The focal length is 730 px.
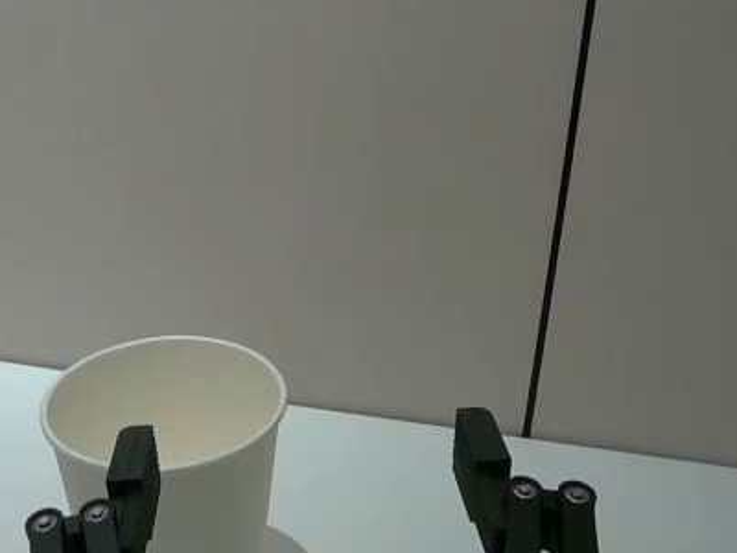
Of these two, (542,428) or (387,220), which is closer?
(387,220)

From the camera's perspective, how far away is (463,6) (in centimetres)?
35.8

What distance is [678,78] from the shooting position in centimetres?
36.1

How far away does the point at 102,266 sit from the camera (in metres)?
0.444

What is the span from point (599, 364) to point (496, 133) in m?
0.147

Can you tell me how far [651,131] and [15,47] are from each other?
1.145ft

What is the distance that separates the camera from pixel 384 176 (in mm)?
399

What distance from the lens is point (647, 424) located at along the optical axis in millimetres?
441

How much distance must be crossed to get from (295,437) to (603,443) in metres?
0.181

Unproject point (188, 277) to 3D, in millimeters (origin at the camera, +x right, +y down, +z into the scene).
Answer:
(-111, 1, 439)

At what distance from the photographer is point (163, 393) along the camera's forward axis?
0.305 metres

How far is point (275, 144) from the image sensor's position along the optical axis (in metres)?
0.399

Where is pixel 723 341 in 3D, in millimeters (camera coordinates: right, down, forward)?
(190, 34, 415)

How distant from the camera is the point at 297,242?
1.382 ft

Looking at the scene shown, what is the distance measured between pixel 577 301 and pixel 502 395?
0.073 metres

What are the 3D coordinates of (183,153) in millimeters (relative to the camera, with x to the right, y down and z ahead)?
(-107, -71, 407)

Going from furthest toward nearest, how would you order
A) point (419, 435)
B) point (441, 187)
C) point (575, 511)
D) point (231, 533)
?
point (419, 435)
point (441, 187)
point (231, 533)
point (575, 511)

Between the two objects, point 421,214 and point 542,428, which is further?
point 542,428

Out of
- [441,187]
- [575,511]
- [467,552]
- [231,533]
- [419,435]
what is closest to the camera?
[575,511]

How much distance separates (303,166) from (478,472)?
0.902ft

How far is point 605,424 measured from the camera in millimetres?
445

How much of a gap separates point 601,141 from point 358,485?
0.221 metres

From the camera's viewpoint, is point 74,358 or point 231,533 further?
point 74,358
